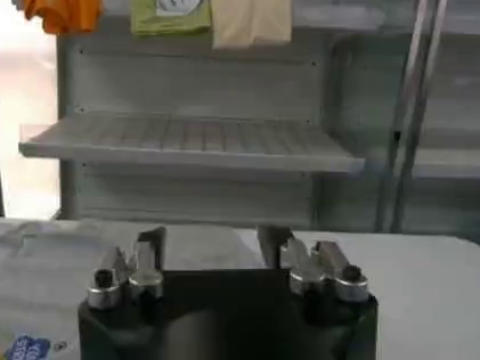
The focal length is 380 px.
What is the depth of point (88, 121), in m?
1.229
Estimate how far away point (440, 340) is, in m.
0.302
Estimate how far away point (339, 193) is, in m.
1.285
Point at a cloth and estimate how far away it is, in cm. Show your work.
Pixel: (251, 1)
Opposite edges: (212, 13), (291, 13)
Apparent size = 291 − 212 = 79 px
Real size ≈ 18.6 cm
Distance from the camera = focal length × real size / apparent size = 380 × 18.6 / 79 = 89.5 cm
